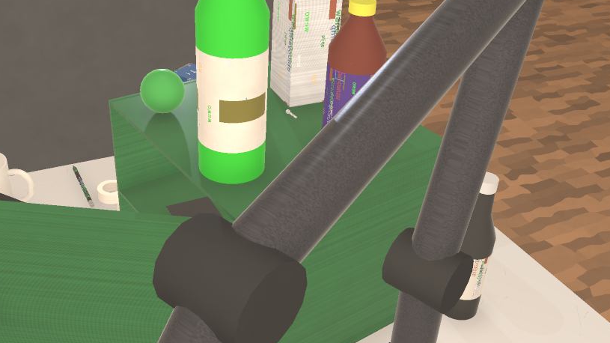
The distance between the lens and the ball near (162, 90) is eight hundred seventy-four millimetres.
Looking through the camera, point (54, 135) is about one thousand five hundred fourteen millimetres away.
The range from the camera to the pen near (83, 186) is one thousand two hundred fifty-three millimetres.
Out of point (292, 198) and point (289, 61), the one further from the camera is point (289, 61).
